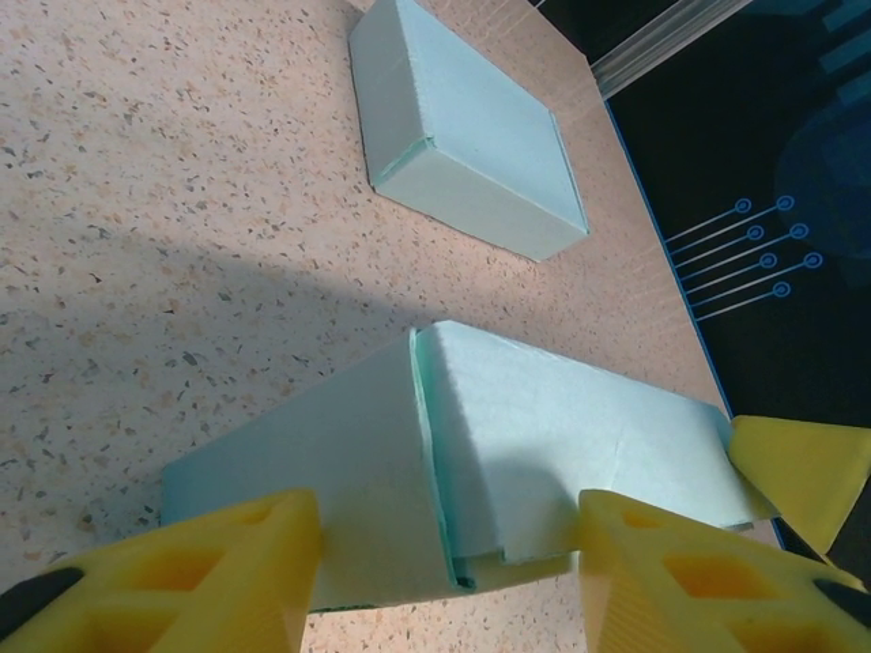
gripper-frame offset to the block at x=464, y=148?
right by 0.9 centimetres / up by 3.2 centimetres / forward by 20.1 centimetres
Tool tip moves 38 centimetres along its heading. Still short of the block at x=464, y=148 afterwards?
nope
